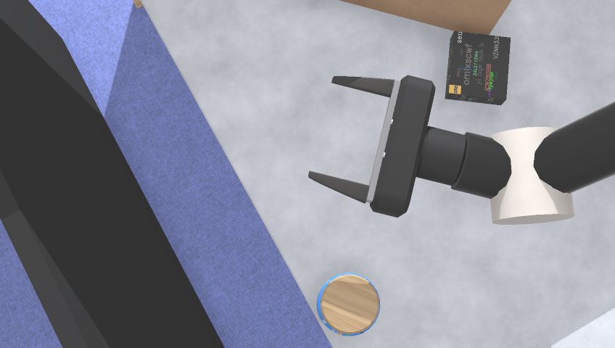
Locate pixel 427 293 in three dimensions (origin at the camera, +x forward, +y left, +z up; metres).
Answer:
(0.838, -0.142, -0.141)

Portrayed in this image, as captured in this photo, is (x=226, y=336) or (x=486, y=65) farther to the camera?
(x=226, y=336)

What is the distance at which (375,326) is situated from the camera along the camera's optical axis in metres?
0.830

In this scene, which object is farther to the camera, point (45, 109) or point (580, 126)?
point (45, 109)

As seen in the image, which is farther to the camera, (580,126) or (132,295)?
(132,295)

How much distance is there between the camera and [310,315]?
1540 mm

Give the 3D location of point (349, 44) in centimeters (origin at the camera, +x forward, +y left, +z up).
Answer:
(89.7, -5.4, 16.4)

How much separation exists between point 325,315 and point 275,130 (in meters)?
0.257

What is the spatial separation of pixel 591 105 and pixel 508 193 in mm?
278

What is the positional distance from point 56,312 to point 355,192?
0.303 metres

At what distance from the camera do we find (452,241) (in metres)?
0.850

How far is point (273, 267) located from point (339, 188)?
887 mm

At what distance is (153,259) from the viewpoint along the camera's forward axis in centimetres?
124.9

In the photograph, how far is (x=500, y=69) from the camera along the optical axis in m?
0.864

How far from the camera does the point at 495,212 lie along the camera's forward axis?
0.695 metres

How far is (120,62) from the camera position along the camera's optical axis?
1.650 metres

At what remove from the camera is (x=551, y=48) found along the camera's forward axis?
897 millimetres
